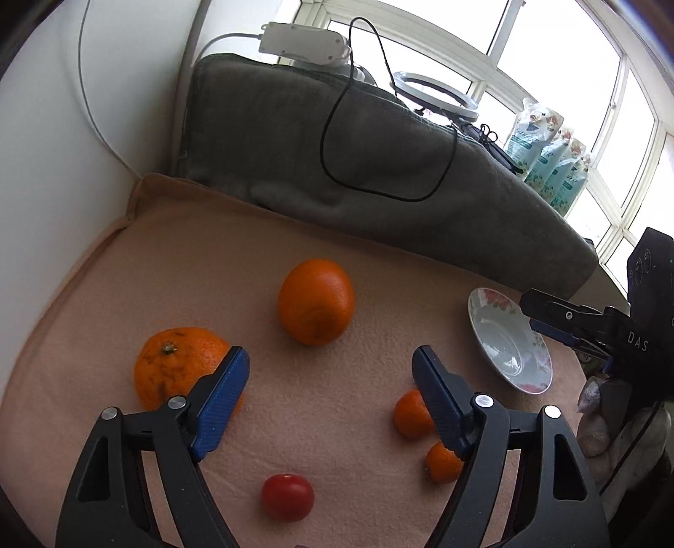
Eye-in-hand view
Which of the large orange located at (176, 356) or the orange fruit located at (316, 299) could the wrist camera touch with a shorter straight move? The large orange
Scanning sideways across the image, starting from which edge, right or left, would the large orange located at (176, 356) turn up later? Right
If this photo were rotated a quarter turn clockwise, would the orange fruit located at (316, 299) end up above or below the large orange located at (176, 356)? Below
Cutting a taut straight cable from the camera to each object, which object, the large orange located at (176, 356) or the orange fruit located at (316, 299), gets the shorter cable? The large orange
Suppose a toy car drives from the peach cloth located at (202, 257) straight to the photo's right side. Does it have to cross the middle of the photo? Yes
